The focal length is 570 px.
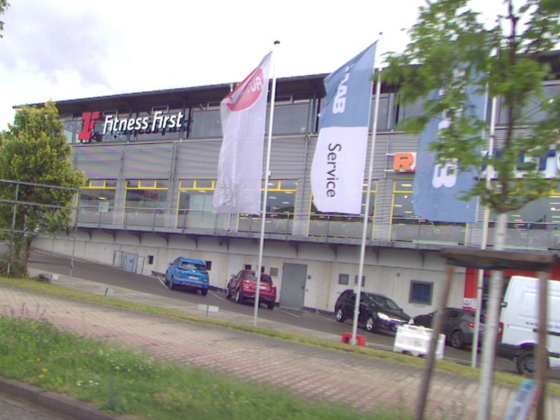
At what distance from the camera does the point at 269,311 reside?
24809 millimetres

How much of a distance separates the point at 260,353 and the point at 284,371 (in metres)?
1.37

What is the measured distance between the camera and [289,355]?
9886mm

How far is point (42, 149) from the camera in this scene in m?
18.2

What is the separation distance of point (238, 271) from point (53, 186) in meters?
14.0

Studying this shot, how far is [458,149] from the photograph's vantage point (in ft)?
16.3

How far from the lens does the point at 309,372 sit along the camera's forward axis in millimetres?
8476

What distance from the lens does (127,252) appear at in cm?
3421

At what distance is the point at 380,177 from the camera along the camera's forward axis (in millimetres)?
28187

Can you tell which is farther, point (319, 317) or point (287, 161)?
point (287, 161)

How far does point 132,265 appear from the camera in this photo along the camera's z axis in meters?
33.9

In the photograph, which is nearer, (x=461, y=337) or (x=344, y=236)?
(x=461, y=337)

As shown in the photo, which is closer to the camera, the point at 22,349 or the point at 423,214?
the point at 22,349

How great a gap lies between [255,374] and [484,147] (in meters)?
4.53

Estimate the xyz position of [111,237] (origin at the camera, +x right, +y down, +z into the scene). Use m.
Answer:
(-10.65, 1.66, 34.88)

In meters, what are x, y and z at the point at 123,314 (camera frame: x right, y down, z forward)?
(-3.53, 2.27, 12.43)

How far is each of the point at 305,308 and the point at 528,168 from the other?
24.3 meters

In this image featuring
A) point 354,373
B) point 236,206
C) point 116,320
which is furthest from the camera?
point 236,206

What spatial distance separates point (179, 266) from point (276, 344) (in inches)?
661

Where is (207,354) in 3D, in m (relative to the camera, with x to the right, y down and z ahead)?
(-1.14, 2.20, 8.80)

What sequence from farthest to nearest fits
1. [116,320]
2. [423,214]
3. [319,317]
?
[319,317]
[423,214]
[116,320]

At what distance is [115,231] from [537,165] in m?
32.1

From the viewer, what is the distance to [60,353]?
22.1 ft
